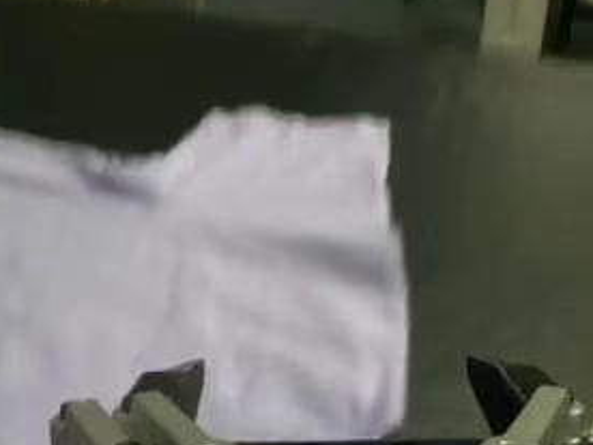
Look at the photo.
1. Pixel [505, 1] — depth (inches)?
51in
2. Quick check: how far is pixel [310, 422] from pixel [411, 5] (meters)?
2.35m
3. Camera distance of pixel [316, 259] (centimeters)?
45cm
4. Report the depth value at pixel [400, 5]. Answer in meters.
2.51m
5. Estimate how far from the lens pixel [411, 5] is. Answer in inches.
99in
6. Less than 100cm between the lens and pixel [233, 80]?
yes
